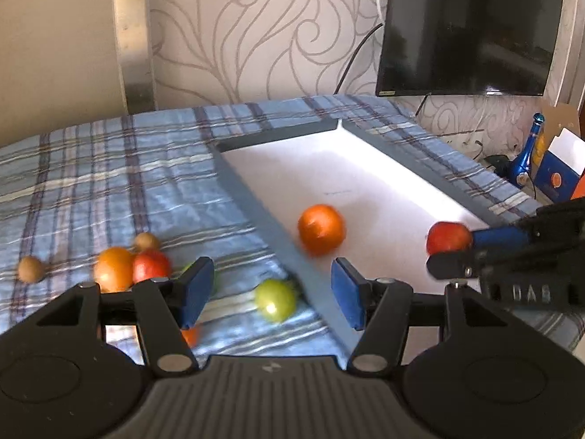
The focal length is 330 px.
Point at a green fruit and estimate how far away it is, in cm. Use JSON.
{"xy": [275, 296], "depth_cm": 21.2}
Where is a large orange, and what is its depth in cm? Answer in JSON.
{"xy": [321, 224], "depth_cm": 25.1}
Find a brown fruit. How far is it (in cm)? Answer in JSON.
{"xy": [31, 270], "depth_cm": 21.5}
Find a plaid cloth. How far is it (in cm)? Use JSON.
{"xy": [61, 196], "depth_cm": 32.3}
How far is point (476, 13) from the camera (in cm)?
64.1
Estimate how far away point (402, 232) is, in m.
0.291
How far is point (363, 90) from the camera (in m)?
0.749
